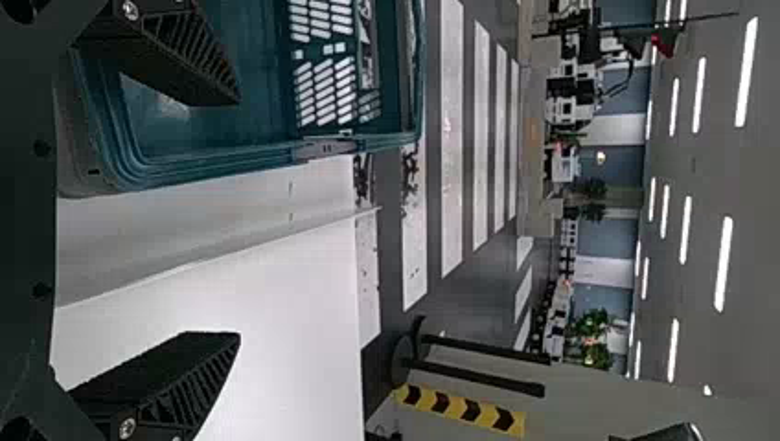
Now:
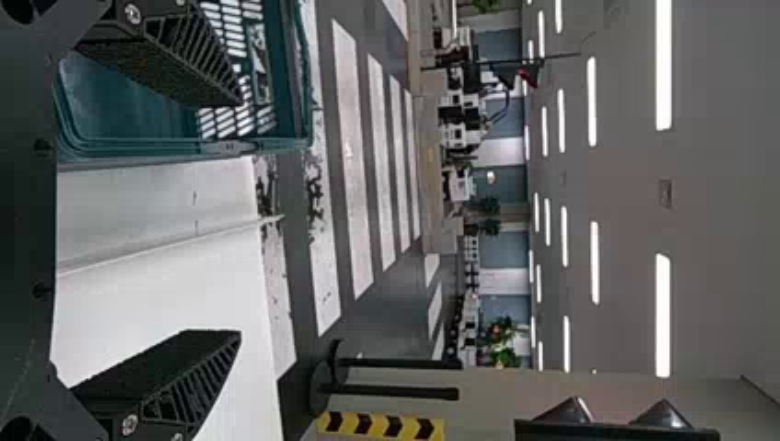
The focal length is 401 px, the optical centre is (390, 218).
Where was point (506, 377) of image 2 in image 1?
[599, 381]
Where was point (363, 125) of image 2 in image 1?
[464, 98]
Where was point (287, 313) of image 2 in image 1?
[375, 285]
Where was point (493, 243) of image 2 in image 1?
[595, 229]
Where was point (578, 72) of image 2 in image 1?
[731, 37]
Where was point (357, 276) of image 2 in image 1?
[447, 254]
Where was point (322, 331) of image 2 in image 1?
[408, 306]
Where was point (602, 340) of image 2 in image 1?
[721, 354]
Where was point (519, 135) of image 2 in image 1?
[640, 110]
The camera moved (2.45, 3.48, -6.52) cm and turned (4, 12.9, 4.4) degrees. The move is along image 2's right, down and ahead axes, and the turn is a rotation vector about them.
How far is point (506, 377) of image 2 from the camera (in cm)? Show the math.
In image 1: (599, 381)
Lens distortion: small
Corrected for the turn = (599, 381) rotated by (-4, -12.9, -4.4) degrees = (511, 386)
Parallax in y = 386 - 377 = 9 px, too small to triangulate
Depth: about 292.2 cm
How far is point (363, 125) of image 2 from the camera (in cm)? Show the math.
In image 1: (464, 98)
Lens distortion: small
Corrected for the turn = (464, 98) rotated by (-4, -12.9, -4.4) degrees = (364, 128)
Parallax in y = 128 - 125 = 3 px, too small to triangulate
Depth: about 373.1 cm
